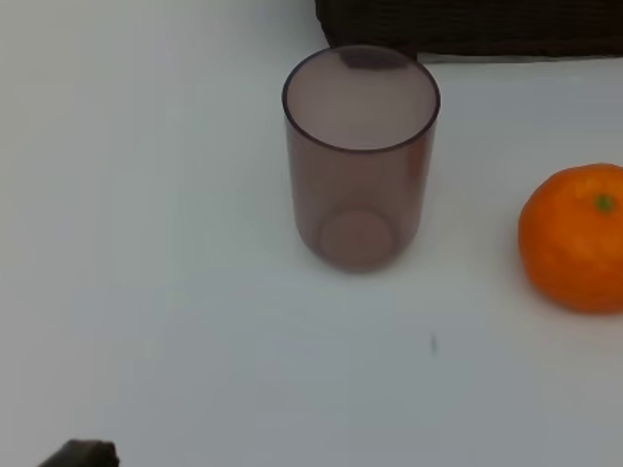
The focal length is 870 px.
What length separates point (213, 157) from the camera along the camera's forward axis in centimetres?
49.0

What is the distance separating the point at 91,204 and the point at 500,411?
0.236m

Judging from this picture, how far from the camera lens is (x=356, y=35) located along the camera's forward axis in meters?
0.515

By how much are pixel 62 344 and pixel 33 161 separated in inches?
4.65

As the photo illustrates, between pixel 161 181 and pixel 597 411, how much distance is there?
0.830 feet

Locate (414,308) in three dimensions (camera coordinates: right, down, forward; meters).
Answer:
(0.051, 0.037, 0.432)

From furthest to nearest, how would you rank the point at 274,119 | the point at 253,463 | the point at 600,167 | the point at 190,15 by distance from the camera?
1. the point at 190,15
2. the point at 274,119
3. the point at 600,167
4. the point at 253,463

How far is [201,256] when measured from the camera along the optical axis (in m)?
0.450

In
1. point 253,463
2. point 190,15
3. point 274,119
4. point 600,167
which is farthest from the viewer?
point 190,15

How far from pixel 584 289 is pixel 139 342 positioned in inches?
8.31

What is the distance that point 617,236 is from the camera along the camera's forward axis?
39.6cm

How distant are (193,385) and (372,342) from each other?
87 mm

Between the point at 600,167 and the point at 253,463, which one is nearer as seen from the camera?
the point at 253,463

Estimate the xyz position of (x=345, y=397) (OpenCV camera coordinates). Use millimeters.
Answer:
(16, 76, 403)

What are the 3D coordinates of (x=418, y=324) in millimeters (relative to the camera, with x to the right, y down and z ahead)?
(52, 44, 426)

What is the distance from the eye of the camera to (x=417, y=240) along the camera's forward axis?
45.6 cm

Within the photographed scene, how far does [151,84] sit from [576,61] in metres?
0.259

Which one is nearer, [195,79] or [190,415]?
[190,415]

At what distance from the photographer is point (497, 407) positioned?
39.8 cm

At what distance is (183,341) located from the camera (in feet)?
1.380

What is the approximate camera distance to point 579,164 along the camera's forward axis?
0.488m

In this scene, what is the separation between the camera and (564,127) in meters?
0.505

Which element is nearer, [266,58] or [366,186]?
[366,186]
